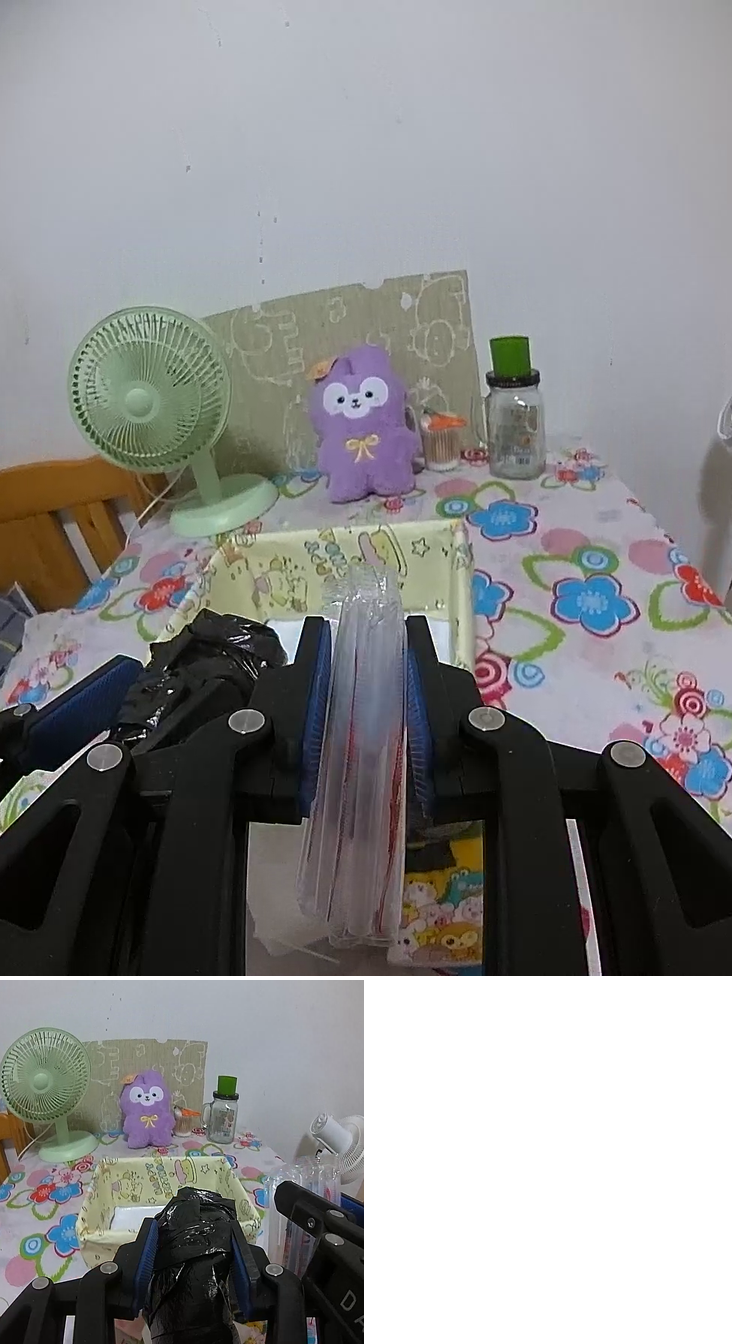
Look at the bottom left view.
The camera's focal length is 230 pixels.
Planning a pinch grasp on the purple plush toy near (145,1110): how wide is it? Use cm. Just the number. 13.6
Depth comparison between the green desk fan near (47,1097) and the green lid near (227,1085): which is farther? green lid
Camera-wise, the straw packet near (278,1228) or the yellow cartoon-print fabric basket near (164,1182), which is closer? straw packet
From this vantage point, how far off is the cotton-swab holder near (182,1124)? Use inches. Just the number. 25.8
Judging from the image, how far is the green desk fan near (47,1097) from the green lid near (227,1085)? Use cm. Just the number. 43.5
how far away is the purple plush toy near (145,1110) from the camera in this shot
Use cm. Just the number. 57.5
